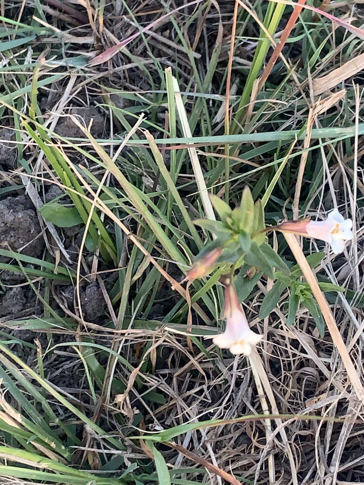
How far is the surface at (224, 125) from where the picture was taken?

32.9 cm

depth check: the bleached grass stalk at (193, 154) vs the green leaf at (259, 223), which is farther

the bleached grass stalk

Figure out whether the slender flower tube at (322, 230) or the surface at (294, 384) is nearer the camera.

the slender flower tube at (322, 230)

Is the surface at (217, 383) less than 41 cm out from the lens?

yes

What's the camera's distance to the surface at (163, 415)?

32.7 cm

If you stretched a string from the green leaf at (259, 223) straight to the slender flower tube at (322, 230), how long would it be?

2.4 cm

